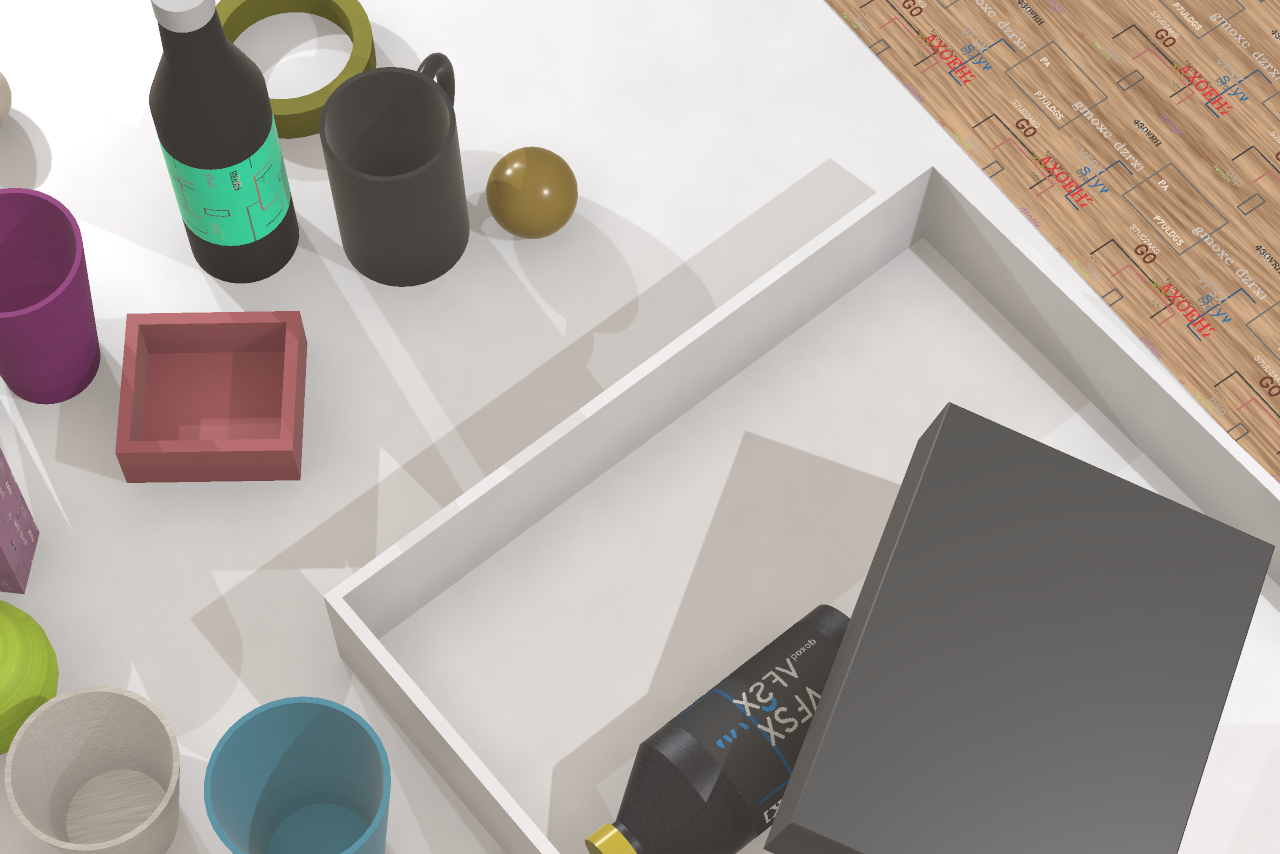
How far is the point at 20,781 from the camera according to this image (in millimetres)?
1389

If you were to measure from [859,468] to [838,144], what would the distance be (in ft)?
0.669

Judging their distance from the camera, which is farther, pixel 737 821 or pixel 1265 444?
pixel 1265 444

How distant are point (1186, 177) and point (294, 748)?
1420mm

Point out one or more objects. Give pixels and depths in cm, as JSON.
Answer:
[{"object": "bottle", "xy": [727, 751], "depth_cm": 138.0}, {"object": "box", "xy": [1024, 662], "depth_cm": 135.6}]

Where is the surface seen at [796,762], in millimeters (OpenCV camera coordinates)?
(74, 158, 1374)

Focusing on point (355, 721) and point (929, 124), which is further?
point (929, 124)

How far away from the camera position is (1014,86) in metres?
2.646

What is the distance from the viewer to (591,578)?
1.500 m

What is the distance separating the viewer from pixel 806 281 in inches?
60.04

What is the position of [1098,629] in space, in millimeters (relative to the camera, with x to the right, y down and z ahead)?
(216, 95, 1369)

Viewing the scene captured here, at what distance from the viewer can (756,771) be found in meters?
1.381

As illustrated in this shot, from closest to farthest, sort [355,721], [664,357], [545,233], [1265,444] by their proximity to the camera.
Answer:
[355,721], [664,357], [545,233], [1265,444]

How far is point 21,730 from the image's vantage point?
1.388 meters

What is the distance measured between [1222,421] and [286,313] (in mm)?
1168

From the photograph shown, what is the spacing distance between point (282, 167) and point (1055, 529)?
45.5cm

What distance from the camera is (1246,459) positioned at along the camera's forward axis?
1.445m

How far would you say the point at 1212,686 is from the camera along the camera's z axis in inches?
53.92
